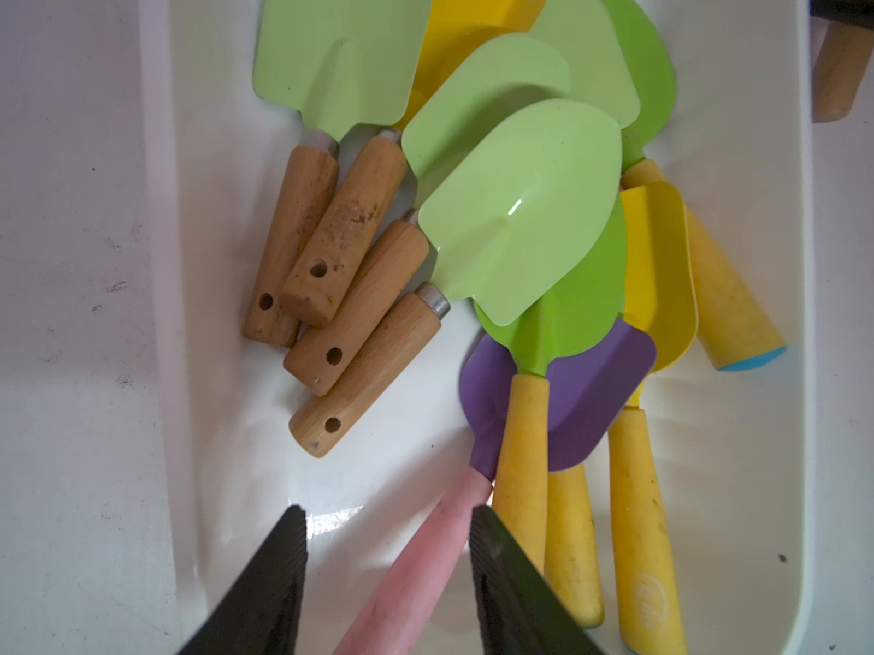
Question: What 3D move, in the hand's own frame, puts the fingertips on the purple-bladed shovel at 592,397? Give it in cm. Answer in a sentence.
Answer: Using the gripper's own axes, the move from the fingertips to the purple-bladed shovel at 592,397 is 10.2 cm to the right, 2.4 cm down and 8.3 cm forward.

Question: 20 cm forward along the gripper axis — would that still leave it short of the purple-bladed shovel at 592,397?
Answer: Nope.

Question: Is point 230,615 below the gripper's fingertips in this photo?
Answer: Yep.

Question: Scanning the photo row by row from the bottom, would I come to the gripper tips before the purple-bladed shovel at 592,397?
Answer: Yep.

